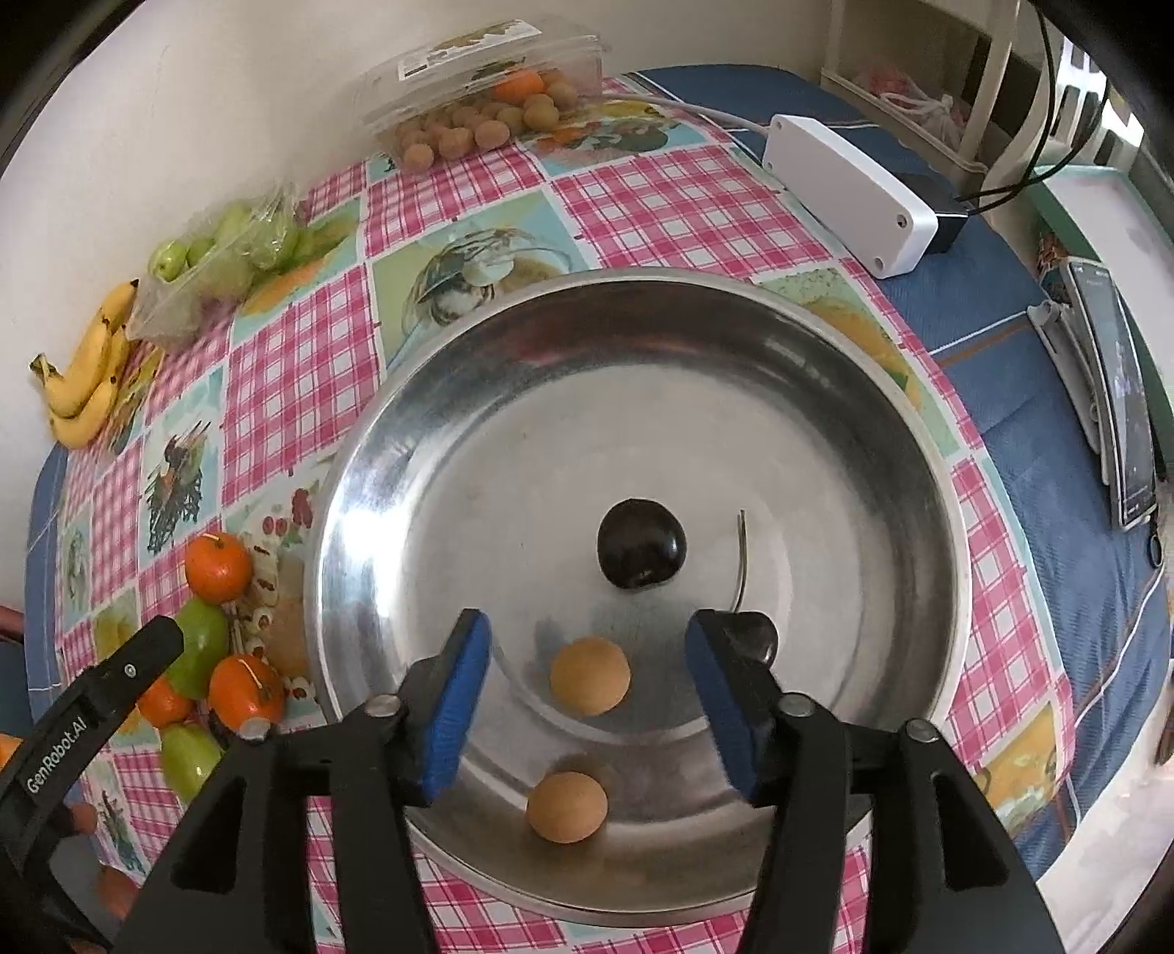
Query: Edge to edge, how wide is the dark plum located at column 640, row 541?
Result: Around 2.8 cm
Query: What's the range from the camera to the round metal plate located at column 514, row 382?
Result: Around 17.7 cm
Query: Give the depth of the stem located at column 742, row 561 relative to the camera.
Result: Around 15.4 cm
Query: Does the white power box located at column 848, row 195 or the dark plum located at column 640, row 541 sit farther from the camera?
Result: The white power box
